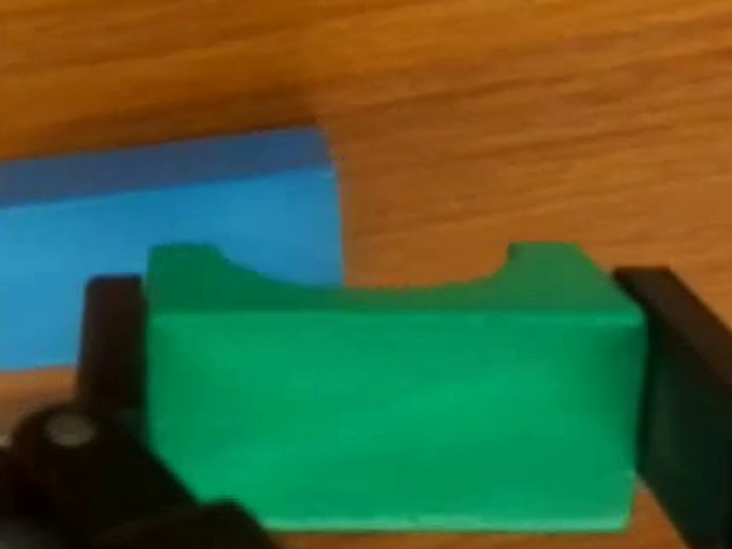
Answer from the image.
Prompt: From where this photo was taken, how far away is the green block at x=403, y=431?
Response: 16.5 centimeters

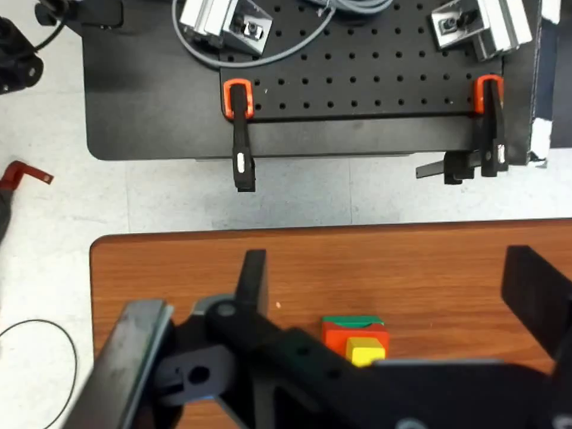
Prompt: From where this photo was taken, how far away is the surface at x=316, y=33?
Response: 46.0 centimeters

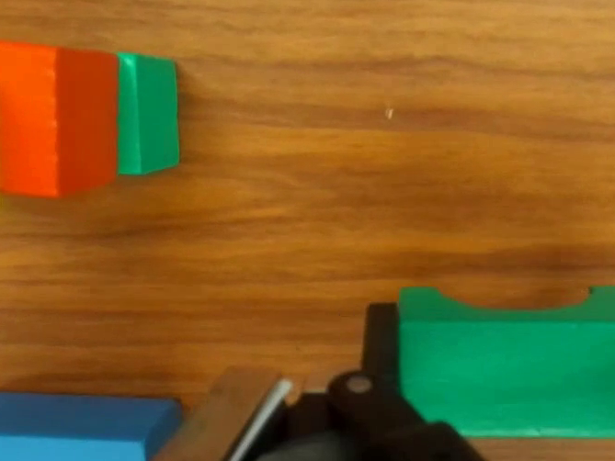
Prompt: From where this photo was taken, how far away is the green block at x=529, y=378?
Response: 14.8 centimeters

